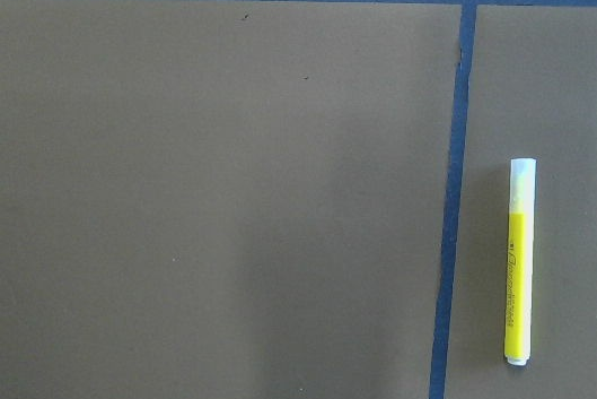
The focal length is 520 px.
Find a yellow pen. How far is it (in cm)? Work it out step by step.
Location: (517, 335)
Edges: (516, 365), (523, 158)
Apparent size = √((523 - 516)² + (365 - 158)²) = 207 px
Physical size ≈ 13.2 cm
Distance from the camera = focal length × physical size / apparent size = 520 × 13.2 / 207 = 33.2 cm
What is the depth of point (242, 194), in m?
0.376
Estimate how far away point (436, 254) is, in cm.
35.5
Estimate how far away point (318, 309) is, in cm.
36.6
